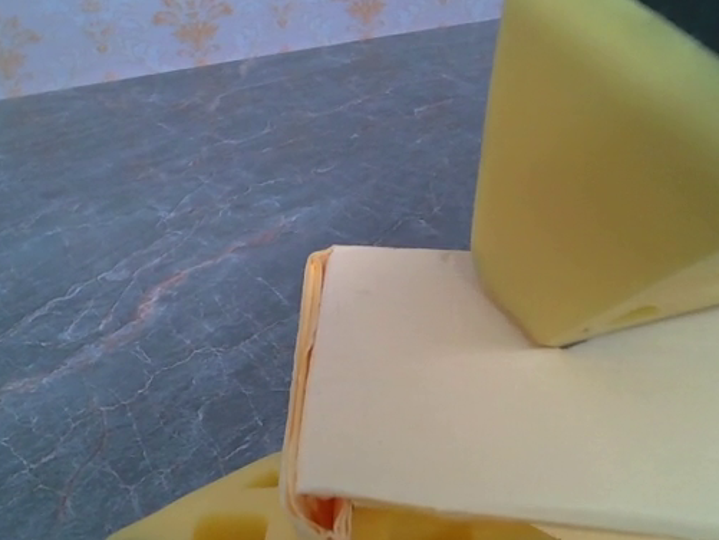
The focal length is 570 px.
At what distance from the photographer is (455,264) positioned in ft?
0.263

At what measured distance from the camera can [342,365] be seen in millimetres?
69

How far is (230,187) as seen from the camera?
29.5cm

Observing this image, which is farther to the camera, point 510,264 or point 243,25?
point 243,25

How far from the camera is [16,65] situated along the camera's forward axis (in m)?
0.401

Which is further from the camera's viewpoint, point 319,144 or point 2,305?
point 319,144

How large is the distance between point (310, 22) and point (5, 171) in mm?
266

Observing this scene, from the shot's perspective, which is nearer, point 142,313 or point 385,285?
point 385,285

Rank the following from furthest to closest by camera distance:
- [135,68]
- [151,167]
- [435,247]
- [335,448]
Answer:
1. [135,68]
2. [151,167]
3. [435,247]
4. [335,448]

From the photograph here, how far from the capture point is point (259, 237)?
0.259m

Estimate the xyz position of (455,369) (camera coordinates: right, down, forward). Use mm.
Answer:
(11, 12, 69)

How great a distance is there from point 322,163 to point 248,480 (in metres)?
0.250

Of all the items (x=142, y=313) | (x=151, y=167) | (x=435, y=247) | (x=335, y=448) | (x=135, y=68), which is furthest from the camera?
(x=135, y=68)

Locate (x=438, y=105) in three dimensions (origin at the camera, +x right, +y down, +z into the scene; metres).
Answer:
(0.051, -0.107, 0.371)

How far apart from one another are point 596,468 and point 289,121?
0.324 meters

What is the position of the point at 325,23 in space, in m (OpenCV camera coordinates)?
(-0.029, -0.204, 0.468)

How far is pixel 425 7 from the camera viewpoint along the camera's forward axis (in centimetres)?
49.1

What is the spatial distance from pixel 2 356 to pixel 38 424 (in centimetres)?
4.1

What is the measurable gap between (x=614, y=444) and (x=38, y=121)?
1.346 feet

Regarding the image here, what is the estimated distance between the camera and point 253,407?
0.603 ft

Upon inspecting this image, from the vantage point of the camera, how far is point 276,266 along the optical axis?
0.794 ft

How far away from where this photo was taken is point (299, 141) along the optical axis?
0.334 meters

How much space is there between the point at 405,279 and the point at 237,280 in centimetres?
16.6
